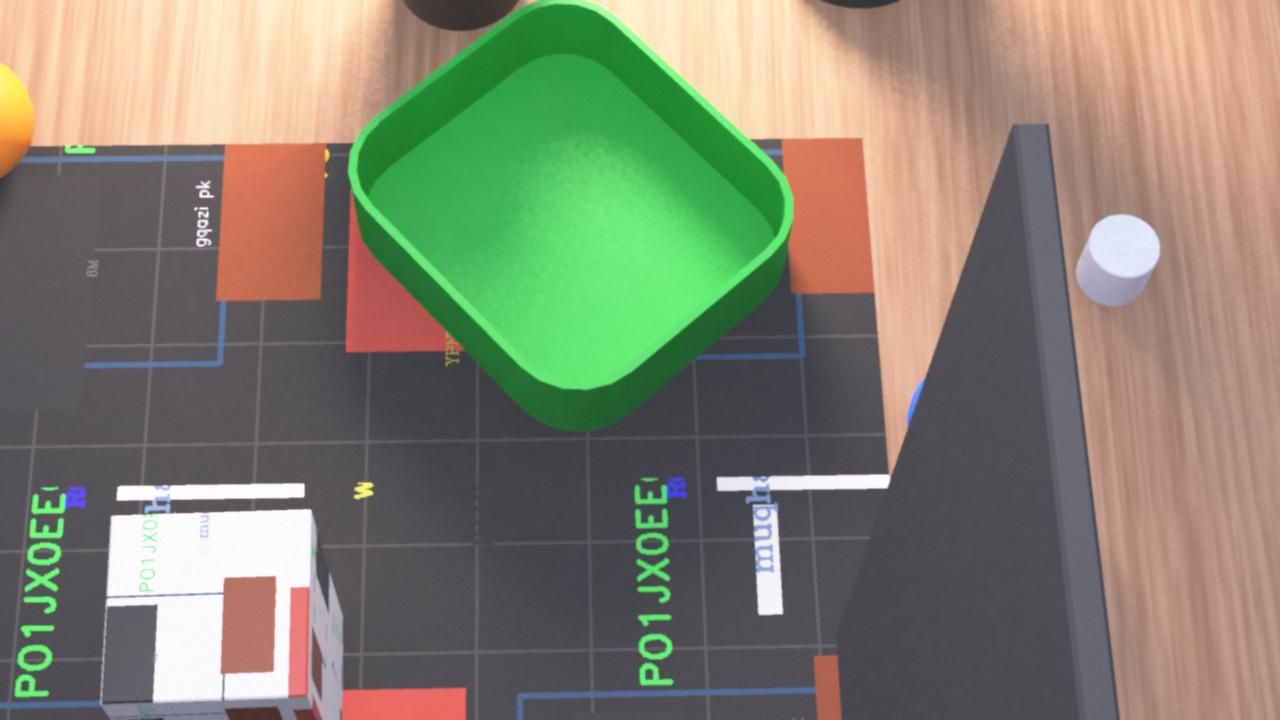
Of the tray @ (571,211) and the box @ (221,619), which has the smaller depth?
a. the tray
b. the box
b
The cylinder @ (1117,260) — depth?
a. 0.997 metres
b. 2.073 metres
a
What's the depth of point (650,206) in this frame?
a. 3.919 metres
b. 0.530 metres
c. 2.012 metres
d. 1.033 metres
d
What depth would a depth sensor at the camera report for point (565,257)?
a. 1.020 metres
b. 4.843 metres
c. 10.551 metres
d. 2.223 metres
a
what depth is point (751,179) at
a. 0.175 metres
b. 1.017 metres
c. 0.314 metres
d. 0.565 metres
b
